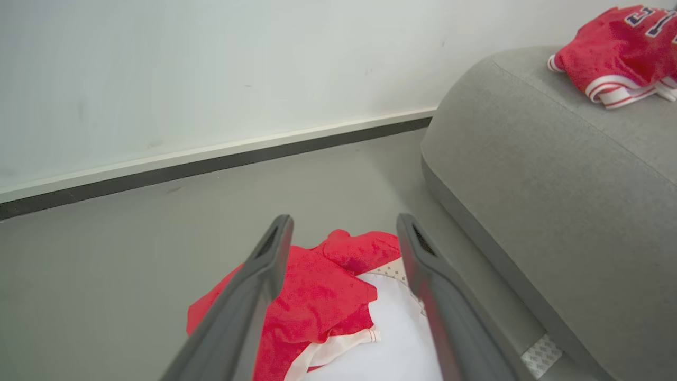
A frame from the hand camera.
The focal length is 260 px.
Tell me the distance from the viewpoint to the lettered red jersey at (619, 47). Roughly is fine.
31 cm
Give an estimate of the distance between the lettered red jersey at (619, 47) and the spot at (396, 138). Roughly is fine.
52 cm
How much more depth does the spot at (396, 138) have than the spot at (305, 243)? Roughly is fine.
27 cm
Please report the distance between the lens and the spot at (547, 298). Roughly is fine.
39 cm
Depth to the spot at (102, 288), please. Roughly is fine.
42 cm
